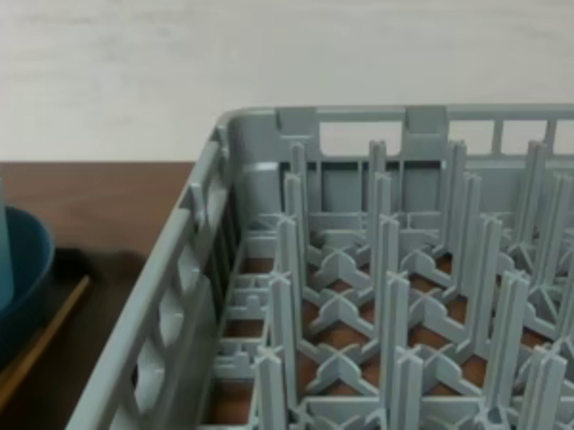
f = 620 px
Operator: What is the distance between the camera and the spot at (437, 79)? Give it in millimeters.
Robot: The range from the camera to the spot at (437, 79) is 568 mm.
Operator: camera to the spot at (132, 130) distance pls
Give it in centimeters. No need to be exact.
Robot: The spot at (132, 130) has a depth from the camera of 63 cm.
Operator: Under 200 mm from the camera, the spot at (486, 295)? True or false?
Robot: false
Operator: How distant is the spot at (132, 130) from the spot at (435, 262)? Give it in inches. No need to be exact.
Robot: The segment joining the spot at (435, 262) and the spot at (132, 130) has a length of 13 in.
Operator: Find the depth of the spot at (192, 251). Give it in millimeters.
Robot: Measured from the camera, the spot at (192, 251) is 325 mm away.
